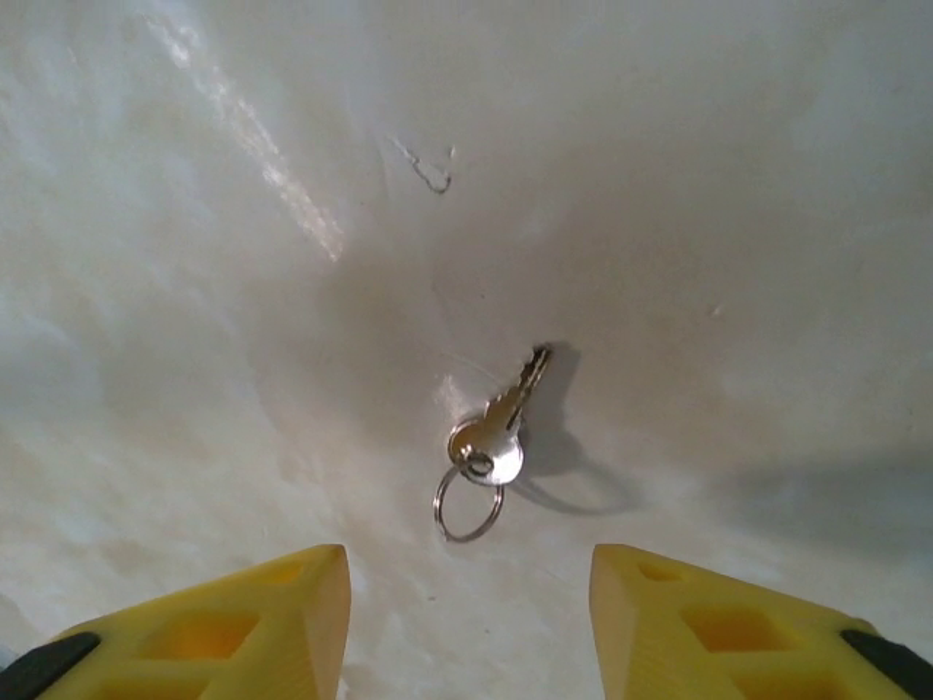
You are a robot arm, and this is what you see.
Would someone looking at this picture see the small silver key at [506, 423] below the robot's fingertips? No.
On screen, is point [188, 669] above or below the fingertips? Below.
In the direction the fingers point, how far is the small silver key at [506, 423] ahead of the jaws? Roughly 0.7 in.
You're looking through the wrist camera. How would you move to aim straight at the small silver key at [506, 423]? Right: 0.3 in; up: 0.7 in.
